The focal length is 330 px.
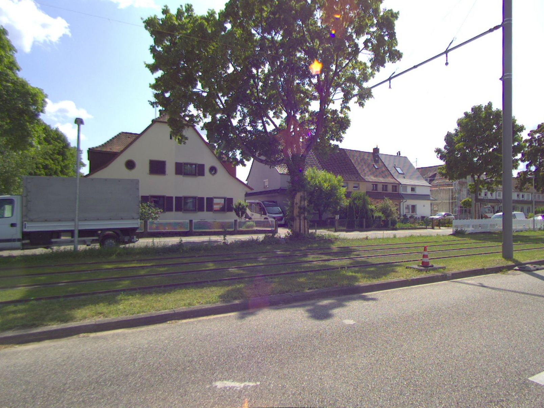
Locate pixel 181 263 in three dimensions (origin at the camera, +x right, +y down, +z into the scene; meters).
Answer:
(-2.63, 1.68, 9.94)

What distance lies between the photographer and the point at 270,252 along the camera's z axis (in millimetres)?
12378

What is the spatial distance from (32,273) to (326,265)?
7435 millimetres

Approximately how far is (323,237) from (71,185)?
35.9 ft

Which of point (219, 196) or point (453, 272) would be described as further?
point (219, 196)

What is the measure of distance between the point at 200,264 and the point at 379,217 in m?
25.3

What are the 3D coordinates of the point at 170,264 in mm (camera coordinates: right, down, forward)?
(-2927, 1667, 9837)

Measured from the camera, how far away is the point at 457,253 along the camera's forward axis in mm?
11669

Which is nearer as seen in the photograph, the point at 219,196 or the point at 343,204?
the point at 219,196

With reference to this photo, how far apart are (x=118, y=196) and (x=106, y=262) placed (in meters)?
4.03

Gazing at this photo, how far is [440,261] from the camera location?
30.6ft

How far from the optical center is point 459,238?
18.1m

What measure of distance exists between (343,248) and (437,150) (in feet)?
59.4

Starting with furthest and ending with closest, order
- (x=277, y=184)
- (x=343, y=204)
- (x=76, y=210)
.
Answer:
1. (x=277, y=184)
2. (x=343, y=204)
3. (x=76, y=210)

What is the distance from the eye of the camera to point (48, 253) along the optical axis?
11009mm

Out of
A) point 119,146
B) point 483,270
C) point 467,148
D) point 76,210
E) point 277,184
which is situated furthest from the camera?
point 277,184

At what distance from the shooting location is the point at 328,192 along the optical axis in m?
34.5

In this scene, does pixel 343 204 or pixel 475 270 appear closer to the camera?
pixel 475 270

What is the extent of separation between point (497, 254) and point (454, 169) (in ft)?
52.8

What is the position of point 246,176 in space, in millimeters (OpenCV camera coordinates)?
(-3397, -3534, 45270)

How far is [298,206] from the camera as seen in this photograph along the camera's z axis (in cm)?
1765

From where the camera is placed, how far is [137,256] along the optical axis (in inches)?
435

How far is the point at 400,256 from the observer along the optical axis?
37.0 ft
